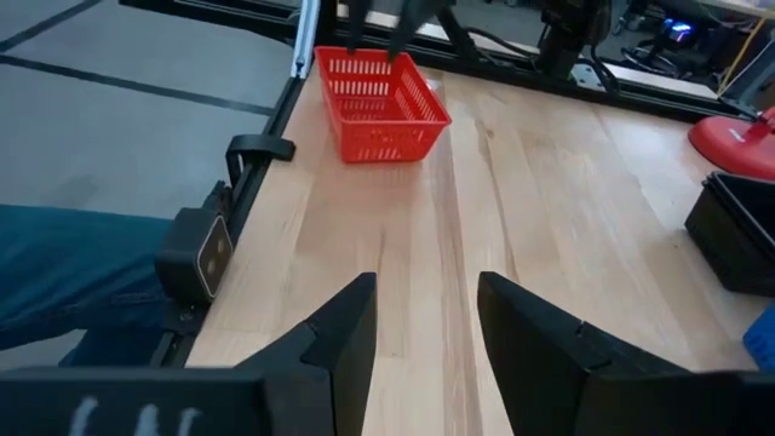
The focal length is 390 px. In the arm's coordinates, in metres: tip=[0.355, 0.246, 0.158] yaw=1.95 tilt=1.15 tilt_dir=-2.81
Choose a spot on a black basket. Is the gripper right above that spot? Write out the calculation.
Black basket: at (730, 222)
Where the gripper would land: below the picture
Gap right in the picture ~ 0.321 m
Gap up in the picture ~ 0.192 m
Picture right, in the arm's axes = (cos(yaw), sin(yaw)) = (cos(1.95), sin(1.95)) = (-0.370, 0.929)
Picture up, in the arm's axes = (-sin(yaw), cos(yaw)) = (-0.929, -0.370)
Move = gap right * picture right + gap up * picture up = 0.321 * (-0.370, 0.929) + 0.192 * (-0.929, -0.370) = (-0.297, 0.227) m
Goal = tip + move = (0.355, 0.246) + (-0.297, 0.227) = (0.058, 0.473) m
Distance to move = sqrt((-0.297)**2 + 0.227**2) = 0.374 m
Lined up (within 0.02 m)? 0.374 >= 0.02, so no
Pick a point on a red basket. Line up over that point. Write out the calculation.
Red basket: at (396, 101)
Where the gripper would land: below the picture
Gap right in the picture ~ 0.011 m
Gap up in the picture ~ 0.374 m
Picture right, in the arm's axes = (cos(yaw), sin(yaw)) = (cos(1.95), sin(1.95)) = (-0.370, 0.929)
Picture up, in the arm's axes = (-sin(yaw), cos(yaw)) = (-0.929, -0.370)
Move = gap right * picture right + gap up * picture up = 0.011 * (-0.370, 0.929) + 0.374 * (-0.929, -0.370) = (-0.352, -0.128) m
Goal = tip + move = (0.355, 0.246) + (-0.352, -0.128) = (0.003, 0.118) m
Distance to move = sqrt((-0.352)**2 + (-0.128)**2) = 0.375 m
Lined up to begin with (within 0.02 m)? 0.375 >= 0.02, so no
